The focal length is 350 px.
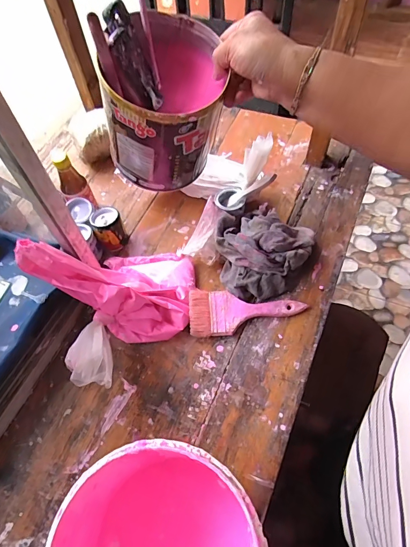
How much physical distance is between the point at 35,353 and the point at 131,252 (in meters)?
0.244

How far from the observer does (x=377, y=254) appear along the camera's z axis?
1390mm

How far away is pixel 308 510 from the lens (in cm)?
87.3

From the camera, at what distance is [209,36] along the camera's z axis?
16.93 inches

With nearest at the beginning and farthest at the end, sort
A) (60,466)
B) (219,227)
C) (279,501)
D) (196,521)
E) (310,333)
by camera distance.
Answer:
(196,521), (60,466), (310,333), (219,227), (279,501)

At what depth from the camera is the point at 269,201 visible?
2.286ft

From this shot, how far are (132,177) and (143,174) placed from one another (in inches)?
1.02

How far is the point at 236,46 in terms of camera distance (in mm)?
383

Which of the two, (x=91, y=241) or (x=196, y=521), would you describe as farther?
(x=91, y=241)

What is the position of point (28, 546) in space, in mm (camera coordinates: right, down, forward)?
(-224, 346, 416)

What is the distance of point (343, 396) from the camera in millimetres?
870

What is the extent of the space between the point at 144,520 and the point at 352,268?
1.223 m

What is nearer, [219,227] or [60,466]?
[60,466]

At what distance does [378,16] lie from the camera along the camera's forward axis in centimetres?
176.3

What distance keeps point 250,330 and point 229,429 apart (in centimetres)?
15.4

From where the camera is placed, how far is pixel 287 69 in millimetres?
374

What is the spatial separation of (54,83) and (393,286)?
1415mm

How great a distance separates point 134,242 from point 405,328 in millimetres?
1035

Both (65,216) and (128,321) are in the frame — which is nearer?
(65,216)

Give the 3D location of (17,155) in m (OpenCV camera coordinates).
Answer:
(-0.204, -0.127, 0.386)

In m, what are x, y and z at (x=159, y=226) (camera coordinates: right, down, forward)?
(-0.086, -0.089, 0.675)

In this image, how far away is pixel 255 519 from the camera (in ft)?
0.906

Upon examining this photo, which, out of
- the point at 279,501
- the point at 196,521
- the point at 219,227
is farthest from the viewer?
the point at 279,501
